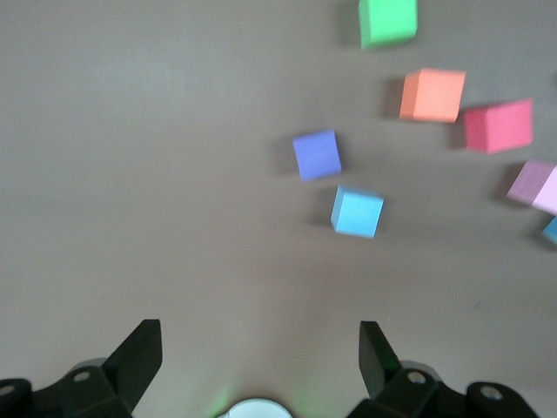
Prompt: Determine whether the orange block is wider than 7.5 inches.
A) No
B) Yes
Response: A)

Prompt: How far is it from the green cube @ x=387, y=22 over to the orange block @ x=432, y=94?
A) 4.4 inches
B) 1.0 inches
C) 0.5 inches
D) 2.1 inches
Response: A)

Prompt: What depth would a depth sensor at the camera report for the green cube?
A) 4.8 inches
B) 11.2 inches
C) 7.3 inches
D) 17.1 inches
Response: D)

